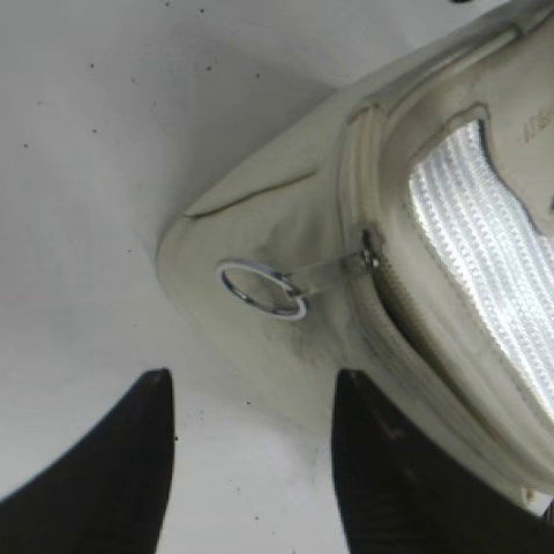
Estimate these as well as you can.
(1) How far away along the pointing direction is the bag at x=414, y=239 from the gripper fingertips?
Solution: 5.0 cm
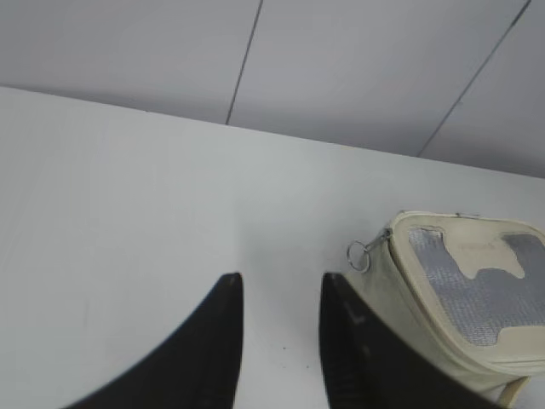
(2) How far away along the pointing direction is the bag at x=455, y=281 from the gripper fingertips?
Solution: 22.1 cm
